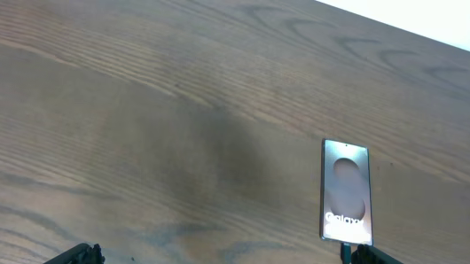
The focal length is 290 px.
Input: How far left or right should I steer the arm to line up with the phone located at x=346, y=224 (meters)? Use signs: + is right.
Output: +0.17
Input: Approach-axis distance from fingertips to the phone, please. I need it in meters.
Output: 0.26
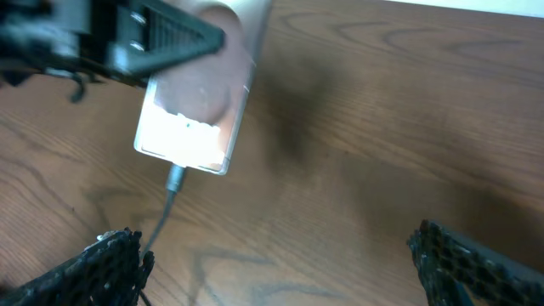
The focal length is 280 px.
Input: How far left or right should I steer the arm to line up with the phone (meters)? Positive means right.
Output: -0.06
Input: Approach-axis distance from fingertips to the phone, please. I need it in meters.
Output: 0.15
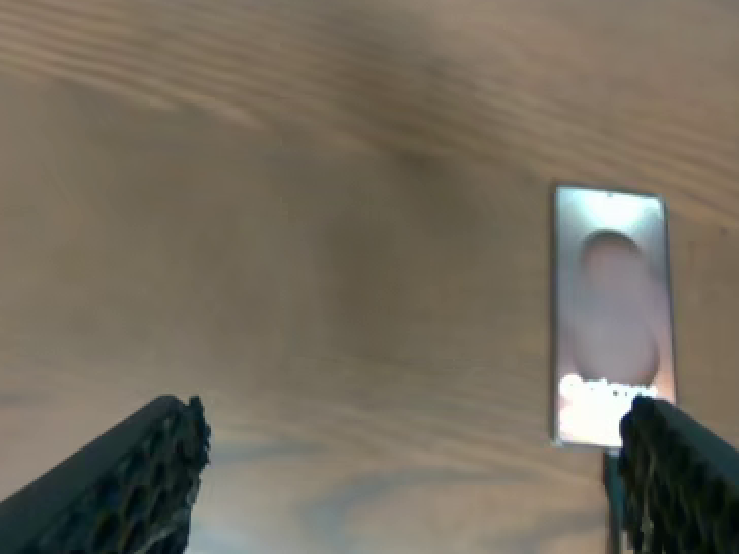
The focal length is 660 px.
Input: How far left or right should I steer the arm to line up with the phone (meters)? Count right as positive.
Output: +0.12
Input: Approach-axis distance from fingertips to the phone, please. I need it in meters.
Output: 0.28
